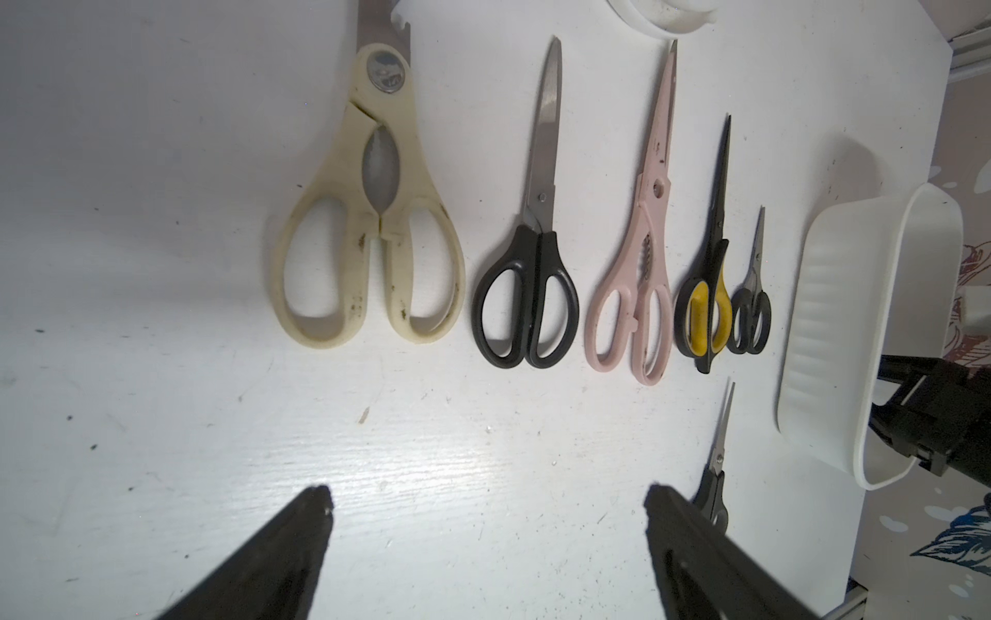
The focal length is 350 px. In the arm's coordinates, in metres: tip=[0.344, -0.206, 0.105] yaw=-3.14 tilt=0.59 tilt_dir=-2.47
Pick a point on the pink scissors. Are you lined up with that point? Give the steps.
Pink scissors: pixel (645, 233)
Going straight down, the gripper lands at: (405, 390)
Error right in the picture ~ 0.155 m
Error up in the picture ~ 0.078 m
Picture right, in the arm's axes = (cos(yaw), sin(yaw)) = (cos(-3.14), sin(-3.14)) = (-1.000, -0.002)
Picture up, in the arm's axes = (-sin(yaw), cos(yaw)) = (0.002, -1.000)
Move = error right * picture right + error up * picture up = 0.155 * (-1.000, -0.002) + 0.078 * (0.002, -1.000) = (-0.155, -0.078) m
Target = tip + move = (0.344, -0.206) + (-0.155, -0.078) = (0.189, -0.284) m
Distance to move = sqrt((-0.155)**2 + (-0.078)**2) = 0.174 m
Lined up (within 0.02 m)? 0.174 >= 0.02, so no
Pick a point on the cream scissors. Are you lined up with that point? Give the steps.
Cream scissors: pixel (380, 99)
Going straight down, the gripper lands at: (405, 390)
Error right in the picture ~ -0.011 m
Error up in the picture ~ 0.124 m
Picture right, in the arm's axes = (cos(yaw), sin(yaw)) = (cos(-3.14), sin(-3.14)) = (-1.000, -0.002)
Picture up, in the arm's axes = (-sin(yaw), cos(yaw)) = (0.002, -1.000)
Move = error right * picture right + error up * picture up = -0.011 * (-1.000, -0.002) + 0.124 * (0.002, -1.000) = (0.011, -0.124) m
Target = tip + move = (0.344, -0.206) + (0.011, -0.124) = (0.355, -0.330) m
Distance to move = sqrt(0.011**2 + (-0.124)**2) = 0.124 m
Lined up (within 0.02 m)? 0.124 >= 0.02, so no
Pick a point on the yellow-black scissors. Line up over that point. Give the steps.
Yellow-black scissors: pixel (703, 311)
Going straight down, the gripper lands at: (405, 390)
Error right in the picture ~ 0.218 m
Error up in the picture ~ 0.027 m
Picture right, in the arm's axes = (cos(yaw), sin(yaw)) = (cos(-3.14), sin(-3.14)) = (-1.000, -0.002)
Picture up, in the arm's axes = (-sin(yaw), cos(yaw)) = (0.002, -1.000)
Move = error right * picture right + error up * picture up = 0.218 * (-1.000, -0.002) + 0.027 * (0.002, -1.000) = (-0.218, -0.027) m
Target = tip + move = (0.344, -0.206) + (-0.218, -0.027) = (0.126, -0.233) m
Distance to move = sqrt((-0.218)**2 + (-0.027)**2) = 0.220 m
Already lined up (within 0.02 m)? 0.220 >= 0.02, so no
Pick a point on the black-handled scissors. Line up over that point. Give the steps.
Black-handled scissors: pixel (751, 302)
Going straight down, the gripper lands at: (405, 390)
Error right in the picture ~ 0.294 m
Error up in the picture ~ 0.029 m
Picture right, in the arm's axes = (cos(yaw), sin(yaw)) = (cos(-3.14), sin(-3.14)) = (-1.000, -0.002)
Picture up, in the arm's axes = (-sin(yaw), cos(yaw)) = (0.002, -1.000)
Move = error right * picture right + error up * picture up = 0.294 * (-1.000, -0.002) + 0.029 * (0.002, -1.000) = (-0.294, -0.030) m
Target = tip + move = (0.344, -0.206) + (-0.294, -0.030) = (0.050, -0.236) m
Distance to move = sqrt((-0.294)**2 + (-0.030)**2) = 0.296 m
Already lined up (within 0.02 m)? 0.296 >= 0.02, so no
